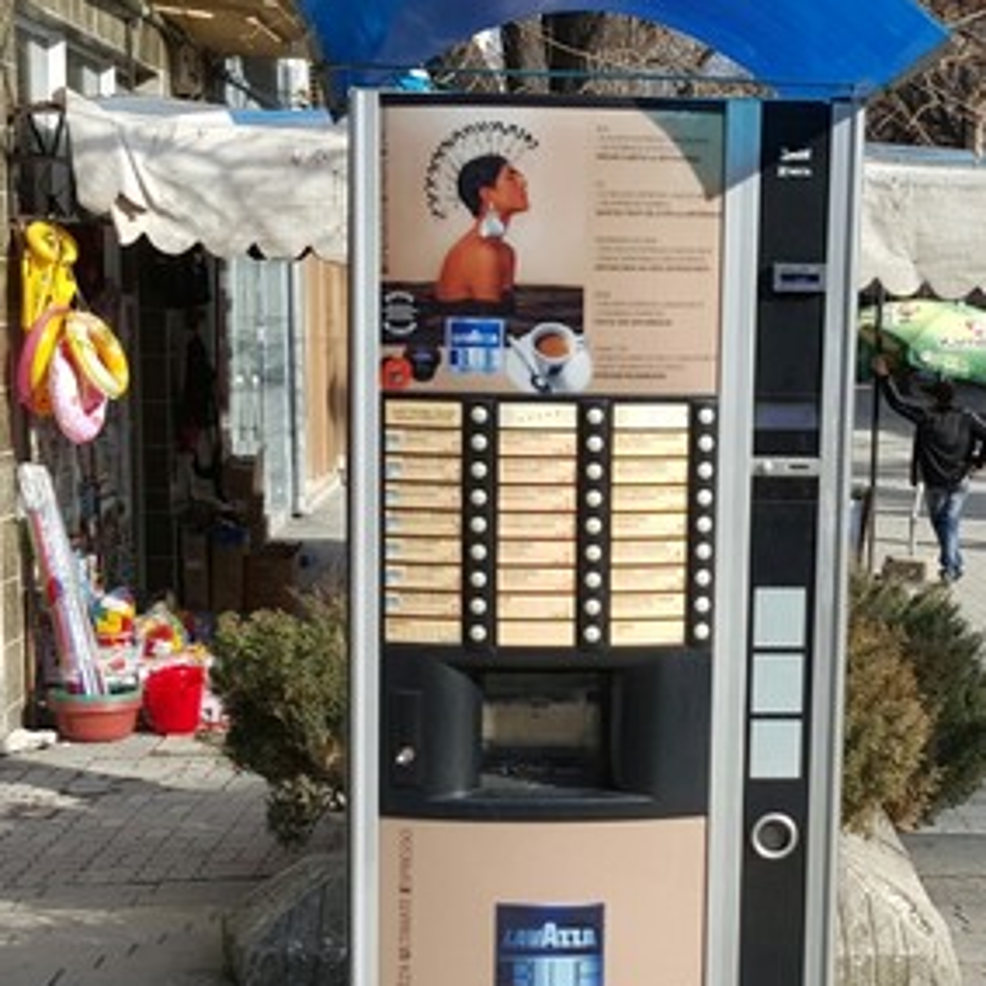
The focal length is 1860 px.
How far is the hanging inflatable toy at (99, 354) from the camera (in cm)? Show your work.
Opposite edges: (73, 310), (120, 398)
Real size ≈ 43.2 cm
Apparent size = √((120 − 73)² + (398 − 310)²) = 100 px
Depth = focal length × real size ÷ apparent size = 1860 × 43.2 ÷ 100 = 803.5 cm
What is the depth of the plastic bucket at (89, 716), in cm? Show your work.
Opposite edges: (48, 707), (140, 706)
Real size ≈ 40.8 cm
Apparent size = √((140 − 48)² + (707 − 706)²) = 92 px
Depth = focal length × real size ÷ apparent size = 1860 × 40.8 ÷ 92 = 824.9 cm
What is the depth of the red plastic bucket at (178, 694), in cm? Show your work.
Opposite edges: (174, 662), (174, 736)
Real size ≈ 34.1 cm
Apparent size = 736 − 662 = 74 px
Depth = focal length × real size ÷ apparent size = 1860 × 34.1 ÷ 74 = 857.1 cm
